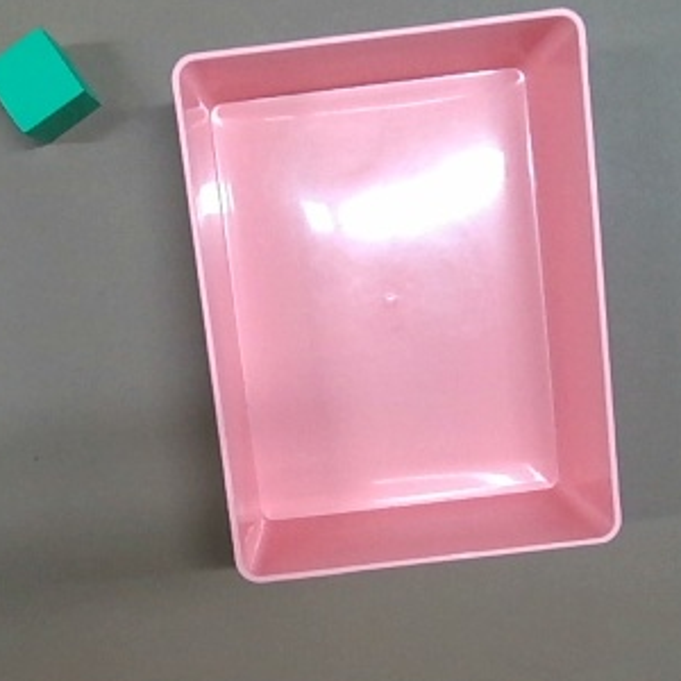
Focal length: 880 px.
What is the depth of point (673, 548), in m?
0.645
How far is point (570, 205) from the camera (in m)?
0.554
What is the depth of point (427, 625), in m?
0.656
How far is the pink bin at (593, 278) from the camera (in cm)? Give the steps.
Physical size ≈ 32.7 cm
Edges: (375, 34), (437, 561)
Apparent size = √((437 − 375)² + (561 − 34)²) = 531 px
Distance = focal length × physical size ÷ apparent size = 880 × 32.7 ÷ 531 = 54.2 cm
